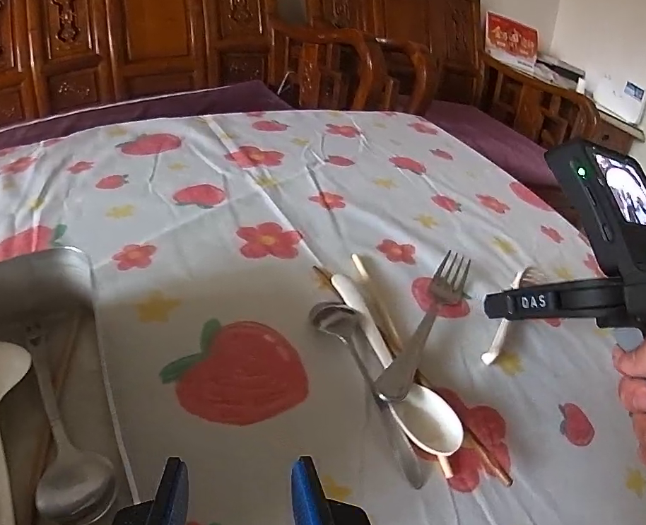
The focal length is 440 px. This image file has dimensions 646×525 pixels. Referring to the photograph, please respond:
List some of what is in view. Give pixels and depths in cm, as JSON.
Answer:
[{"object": "metal spoon", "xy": [69, 468], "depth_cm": 15.7}, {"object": "metal fork", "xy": [426, 327], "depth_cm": 28.2}, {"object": "white spoon", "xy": [433, 422], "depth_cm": 22.3}]

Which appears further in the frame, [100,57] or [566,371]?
[100,57]

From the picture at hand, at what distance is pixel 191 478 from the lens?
18.1cm

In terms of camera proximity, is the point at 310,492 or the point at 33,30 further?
the point at 33,30

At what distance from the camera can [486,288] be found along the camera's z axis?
352 millimetres

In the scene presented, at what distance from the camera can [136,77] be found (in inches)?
41.37

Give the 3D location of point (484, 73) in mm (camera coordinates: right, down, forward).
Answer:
(617, -723, 1443)

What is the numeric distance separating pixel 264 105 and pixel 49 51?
0.610 metres

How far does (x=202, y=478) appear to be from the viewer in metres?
0.182

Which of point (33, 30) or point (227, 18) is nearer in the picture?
point (33, 30)

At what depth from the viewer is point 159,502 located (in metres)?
0.082

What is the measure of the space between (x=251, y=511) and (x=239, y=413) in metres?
0.056

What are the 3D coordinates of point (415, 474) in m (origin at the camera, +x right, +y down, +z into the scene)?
(0.052, 0.106, 0.204)

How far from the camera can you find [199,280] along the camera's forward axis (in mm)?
299

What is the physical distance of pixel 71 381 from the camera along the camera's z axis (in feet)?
0.690

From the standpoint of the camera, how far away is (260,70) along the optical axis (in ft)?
3.927

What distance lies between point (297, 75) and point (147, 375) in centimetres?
99.7

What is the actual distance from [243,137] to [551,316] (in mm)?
434
